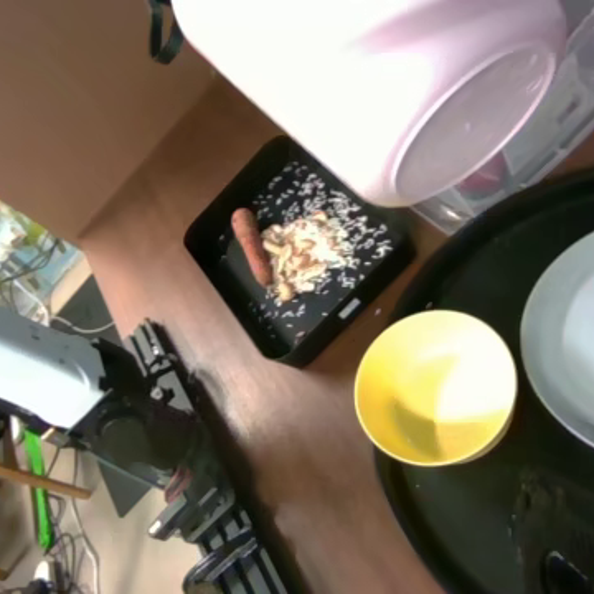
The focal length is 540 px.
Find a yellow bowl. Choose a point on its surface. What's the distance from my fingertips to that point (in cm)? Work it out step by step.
Where the fingertips would meet: at (243, 492), depth ≈ 9.5 cm
Yellow bowl: at (438, 370), depth ≈ 44.2 cm
Ahead = object depth - fingertip depth = 44.2 - 9.5 = 34.7 cm
Right of the fingertips ≈ 16.0 cm
Down from the fingertips ≈ 2.7 cm
Distance = sqrt(ahead^2 + right^2 + down^2) = sqrt(34.7^2 + 16.0^2 + 2.7^2) = 38.3 cm
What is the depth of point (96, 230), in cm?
95.0
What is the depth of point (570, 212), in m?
0.438
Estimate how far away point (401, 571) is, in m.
0.397
